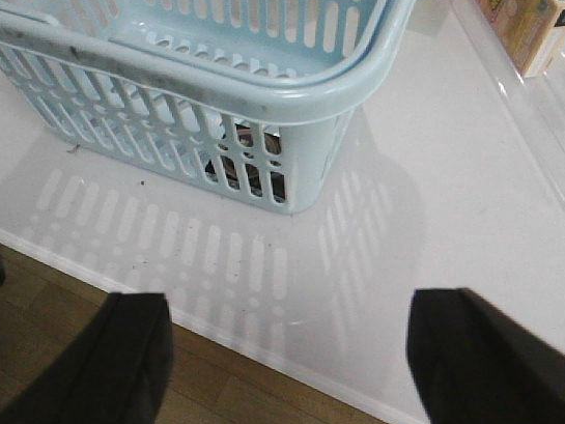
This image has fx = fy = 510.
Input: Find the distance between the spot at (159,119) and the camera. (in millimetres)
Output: 346
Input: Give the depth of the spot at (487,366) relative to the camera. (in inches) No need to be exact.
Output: 3
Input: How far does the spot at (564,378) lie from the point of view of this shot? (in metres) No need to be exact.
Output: 0.08
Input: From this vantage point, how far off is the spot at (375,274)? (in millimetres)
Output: 401
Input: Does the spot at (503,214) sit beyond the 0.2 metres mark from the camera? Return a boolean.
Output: True
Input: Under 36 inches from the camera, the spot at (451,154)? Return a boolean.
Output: True
